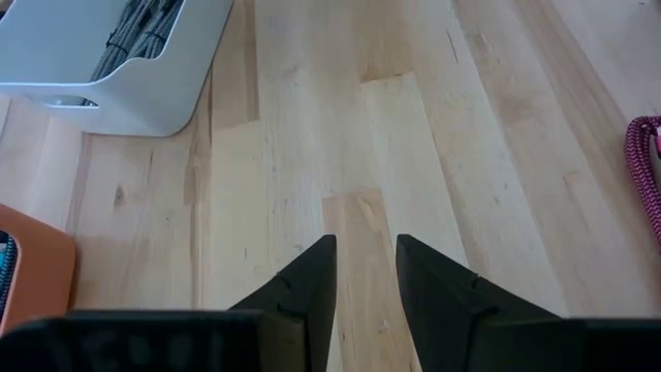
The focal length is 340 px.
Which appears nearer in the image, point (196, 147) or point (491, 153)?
point (491, 153)

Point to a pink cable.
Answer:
[644, 164]

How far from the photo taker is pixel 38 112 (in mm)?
336

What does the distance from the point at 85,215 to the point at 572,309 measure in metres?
0.359

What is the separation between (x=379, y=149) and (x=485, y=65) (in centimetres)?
10.6

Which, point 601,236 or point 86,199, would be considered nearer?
point 601,236

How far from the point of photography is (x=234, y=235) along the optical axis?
246mm

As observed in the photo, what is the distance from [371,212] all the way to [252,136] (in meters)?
0.117

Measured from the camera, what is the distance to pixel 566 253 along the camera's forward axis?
0.199 m

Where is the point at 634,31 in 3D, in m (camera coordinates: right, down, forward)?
(0.220, -0.115, 0.242)

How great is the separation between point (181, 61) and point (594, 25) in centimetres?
32.1

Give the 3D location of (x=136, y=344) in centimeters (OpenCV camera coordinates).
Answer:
(-2.1, 1.7, 3.5)

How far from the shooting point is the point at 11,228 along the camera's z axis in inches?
8.27

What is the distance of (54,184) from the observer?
297 mm

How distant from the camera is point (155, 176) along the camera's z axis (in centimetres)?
27.9

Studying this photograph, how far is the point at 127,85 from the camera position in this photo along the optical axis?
227 mm

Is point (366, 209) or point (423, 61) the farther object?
point (423, 61)

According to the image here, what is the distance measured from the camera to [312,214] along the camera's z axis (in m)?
0.240
